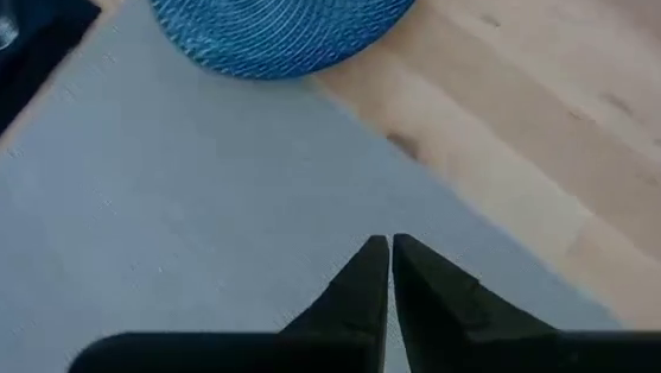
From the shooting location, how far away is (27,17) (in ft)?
1.073

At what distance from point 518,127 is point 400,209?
0.085 metres

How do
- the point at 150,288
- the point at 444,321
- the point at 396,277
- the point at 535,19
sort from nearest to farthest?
the point at 444,321, the point at 396,277, the point at 535,19, the point at 150,288

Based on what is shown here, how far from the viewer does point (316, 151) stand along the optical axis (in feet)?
0.819

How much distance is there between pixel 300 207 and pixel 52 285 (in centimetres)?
19.2

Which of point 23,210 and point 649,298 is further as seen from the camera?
point 23,210

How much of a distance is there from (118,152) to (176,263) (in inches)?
3.75

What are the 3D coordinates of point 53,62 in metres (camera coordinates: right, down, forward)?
(-0.221, -0.099, 0.317)

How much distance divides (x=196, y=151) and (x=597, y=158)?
25.2 centimetres

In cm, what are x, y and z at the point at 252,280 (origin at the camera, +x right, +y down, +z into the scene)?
(-4.9, 6.0, 24.6)

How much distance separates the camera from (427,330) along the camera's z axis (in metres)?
0.072

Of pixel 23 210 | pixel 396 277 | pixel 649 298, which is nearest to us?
pixel 396 277

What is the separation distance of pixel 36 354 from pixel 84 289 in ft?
0.184

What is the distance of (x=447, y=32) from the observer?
241 millimetres

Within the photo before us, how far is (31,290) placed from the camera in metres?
0.287

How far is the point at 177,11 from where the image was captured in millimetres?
284

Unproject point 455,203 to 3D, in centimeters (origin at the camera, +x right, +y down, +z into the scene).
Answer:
(7.4, 1.0, 22.4)

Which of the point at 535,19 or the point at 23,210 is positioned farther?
the point at 23,210

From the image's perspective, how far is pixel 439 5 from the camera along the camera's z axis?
245 mm

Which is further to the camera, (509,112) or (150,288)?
(150,288)

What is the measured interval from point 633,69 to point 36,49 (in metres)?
0.429

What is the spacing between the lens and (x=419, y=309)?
3.06 inches

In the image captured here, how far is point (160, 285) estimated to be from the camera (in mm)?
261
